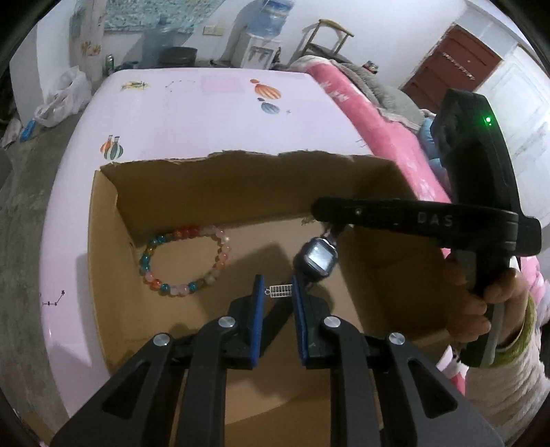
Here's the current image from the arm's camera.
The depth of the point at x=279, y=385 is 18 cm.
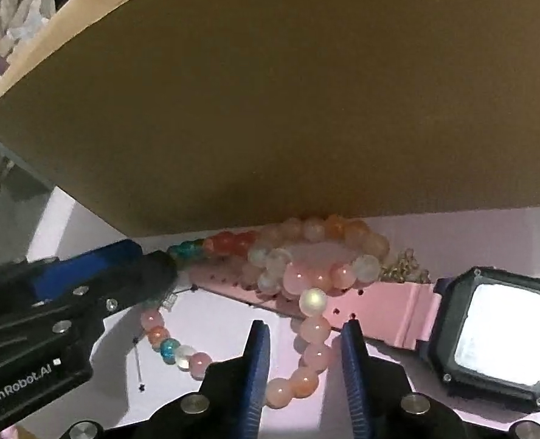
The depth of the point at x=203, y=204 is 16 cm.
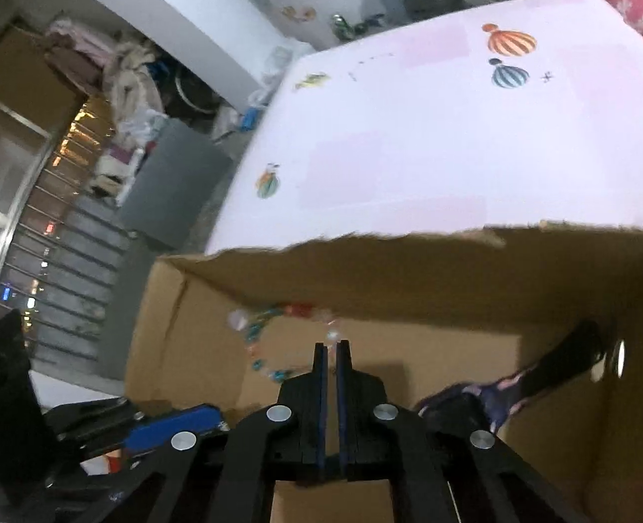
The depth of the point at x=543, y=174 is 17 cm.
